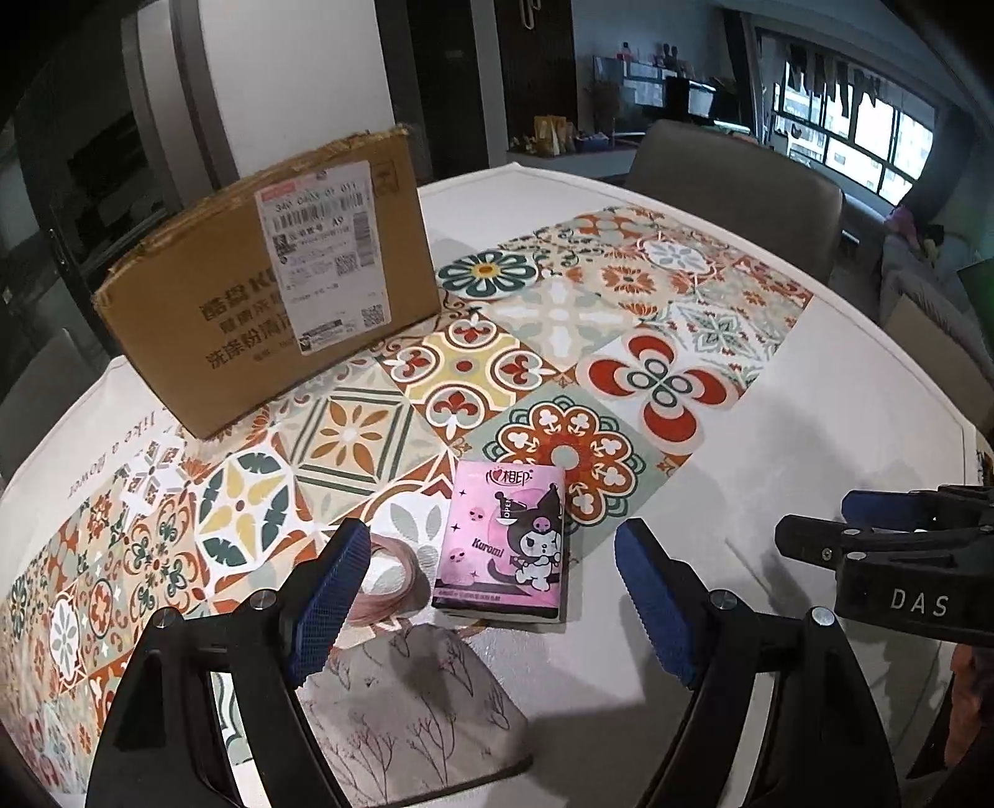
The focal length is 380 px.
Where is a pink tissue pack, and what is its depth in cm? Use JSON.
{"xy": [507, 547], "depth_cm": 14.9}
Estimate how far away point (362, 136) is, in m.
0.24
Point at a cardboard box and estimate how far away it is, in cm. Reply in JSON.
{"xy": [274, 280], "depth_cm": 20.2}
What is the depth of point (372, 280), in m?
0.24
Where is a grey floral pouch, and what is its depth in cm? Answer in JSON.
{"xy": [404, 715], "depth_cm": 11.4}
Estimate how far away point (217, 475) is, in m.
0.22
